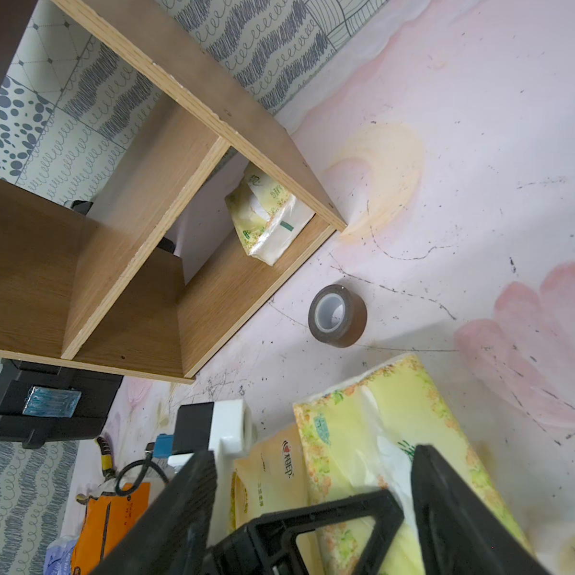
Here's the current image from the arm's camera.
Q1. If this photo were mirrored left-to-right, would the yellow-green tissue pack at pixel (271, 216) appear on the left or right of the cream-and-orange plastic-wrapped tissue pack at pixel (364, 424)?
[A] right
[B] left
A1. A

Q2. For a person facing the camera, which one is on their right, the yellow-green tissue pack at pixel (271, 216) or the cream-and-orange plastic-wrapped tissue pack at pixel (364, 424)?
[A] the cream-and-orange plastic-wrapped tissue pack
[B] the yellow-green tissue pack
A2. B

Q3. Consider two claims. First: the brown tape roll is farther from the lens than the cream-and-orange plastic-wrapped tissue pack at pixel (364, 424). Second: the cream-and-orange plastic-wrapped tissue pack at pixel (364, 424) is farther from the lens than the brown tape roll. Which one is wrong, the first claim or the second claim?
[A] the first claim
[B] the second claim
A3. B

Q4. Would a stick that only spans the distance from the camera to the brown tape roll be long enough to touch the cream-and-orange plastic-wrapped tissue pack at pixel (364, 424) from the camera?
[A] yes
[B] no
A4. A

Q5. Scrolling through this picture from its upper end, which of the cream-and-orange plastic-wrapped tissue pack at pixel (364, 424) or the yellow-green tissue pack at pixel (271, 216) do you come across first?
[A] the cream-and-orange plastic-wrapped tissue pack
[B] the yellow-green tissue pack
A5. B

